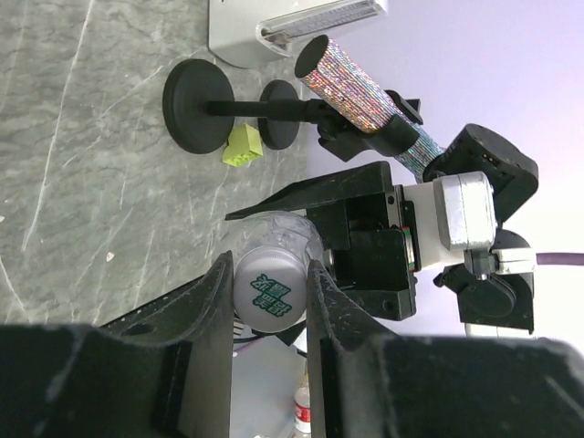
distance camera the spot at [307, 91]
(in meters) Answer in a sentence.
Relative to the camera, the spot at [307, 91] sits at a depth of 0.655 meters.
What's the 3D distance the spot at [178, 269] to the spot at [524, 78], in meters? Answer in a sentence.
Taking depth into account, the spot at [178, 269] and the spot at [524, 78] are 0.566 meters apart.
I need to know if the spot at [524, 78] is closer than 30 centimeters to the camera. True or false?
False
